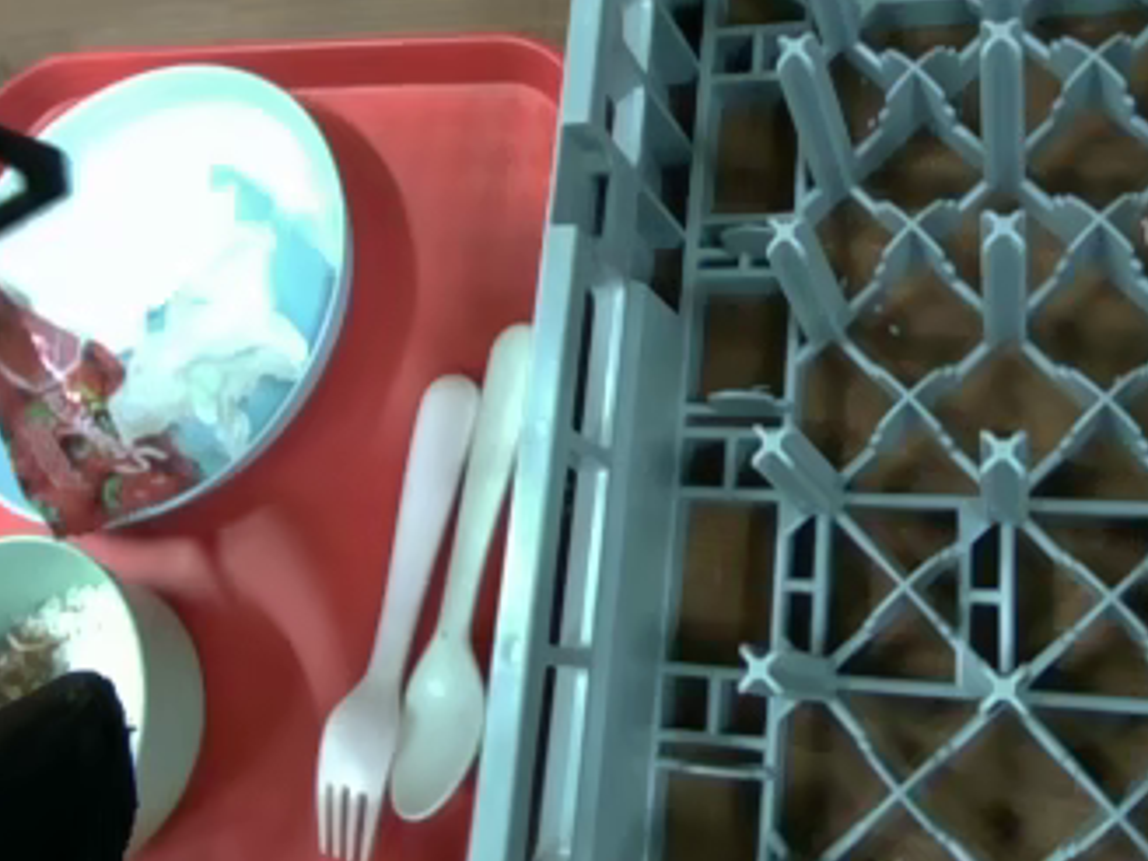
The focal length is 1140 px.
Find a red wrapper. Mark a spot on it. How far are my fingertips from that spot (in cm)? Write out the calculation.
Where the fingertips would meet: at (669, 732), depth: about 9.5 cm
Red wrapper: at (96, 477), depth: about 38.6 cm
Ahead = object depth - fingertip depth = 38.6 - 9.5 = 29.1 cm
Right of the fingertips: about -19.6 cm
Down from the fingertips: about 2.1 cm
Straight-line distance = sqrt(ahead^2 + right^2 + down^2) = sqrt(29.1^2 + (-19.6)^2 + 2.1^2) = 35.1 cm
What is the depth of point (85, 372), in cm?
40.9
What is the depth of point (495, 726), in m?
0.255
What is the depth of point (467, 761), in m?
0.341
